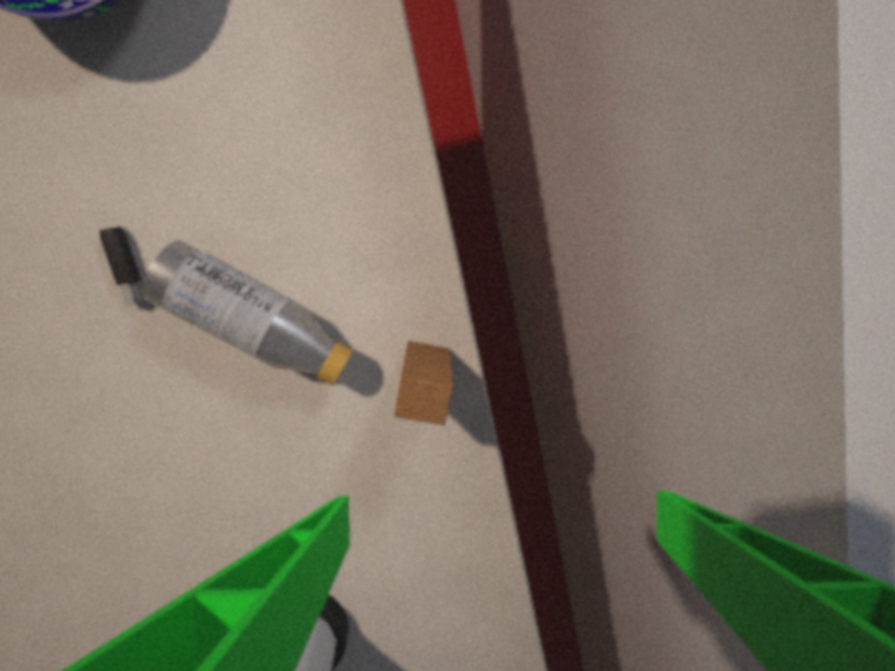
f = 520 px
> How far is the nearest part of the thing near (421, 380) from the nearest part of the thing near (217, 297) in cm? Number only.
3.8
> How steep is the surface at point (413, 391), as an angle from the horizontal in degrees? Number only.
1
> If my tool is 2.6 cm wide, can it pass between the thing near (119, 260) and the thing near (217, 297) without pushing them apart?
no
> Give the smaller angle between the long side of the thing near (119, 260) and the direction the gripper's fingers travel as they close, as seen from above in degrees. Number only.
81
